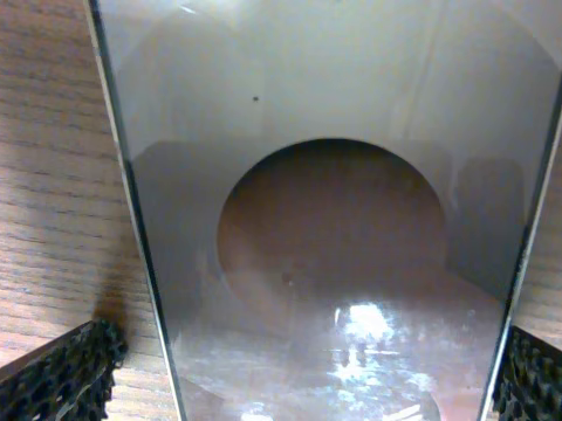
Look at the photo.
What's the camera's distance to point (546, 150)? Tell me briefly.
The depth of point (546, 150) is 68 mm.

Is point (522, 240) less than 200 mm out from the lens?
Yep

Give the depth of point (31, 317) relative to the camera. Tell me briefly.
In this image, the depth of point (31, 317) is roughly 99 mm.

